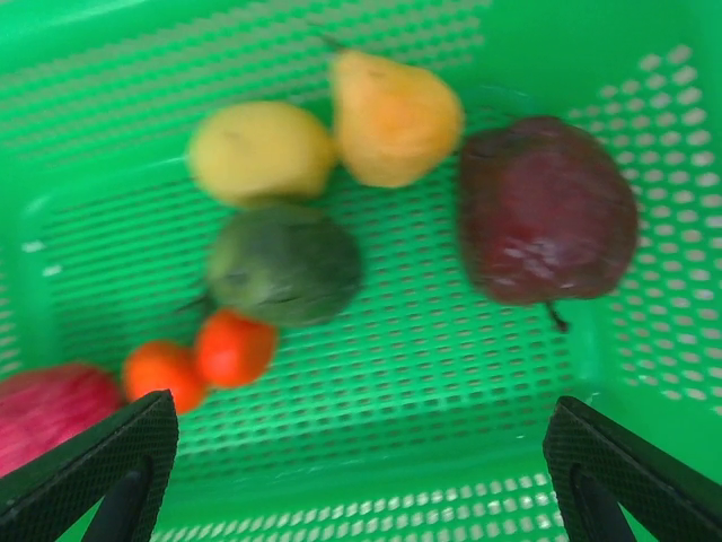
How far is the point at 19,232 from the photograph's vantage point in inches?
9.92

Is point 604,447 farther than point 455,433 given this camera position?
No

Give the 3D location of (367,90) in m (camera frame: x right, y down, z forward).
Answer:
(0.004, -0.073, 0.183)

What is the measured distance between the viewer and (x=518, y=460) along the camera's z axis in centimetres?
22.0

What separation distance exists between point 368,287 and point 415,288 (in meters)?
0.025

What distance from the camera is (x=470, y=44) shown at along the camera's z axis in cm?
20.0

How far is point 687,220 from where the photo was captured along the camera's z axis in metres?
0.159

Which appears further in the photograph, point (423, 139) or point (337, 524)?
point (337, 524)

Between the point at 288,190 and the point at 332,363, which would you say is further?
the point at 332,363

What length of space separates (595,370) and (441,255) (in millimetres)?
96

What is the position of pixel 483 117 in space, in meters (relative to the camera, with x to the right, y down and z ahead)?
(0.064, -0.077, 0.228)

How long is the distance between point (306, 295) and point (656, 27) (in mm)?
157

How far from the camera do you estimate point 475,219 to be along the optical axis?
17.5 centimetres

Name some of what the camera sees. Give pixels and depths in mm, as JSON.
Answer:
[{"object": "orange pear", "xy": [395, 113], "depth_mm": 184}, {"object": "maroon fruit", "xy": [547, 209], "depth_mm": 160}]

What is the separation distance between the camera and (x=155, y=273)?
250 mm

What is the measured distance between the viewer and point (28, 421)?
19.4 centimetres

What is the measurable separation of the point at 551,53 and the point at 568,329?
5.11 inches

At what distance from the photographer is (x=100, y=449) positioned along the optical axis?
0.068m
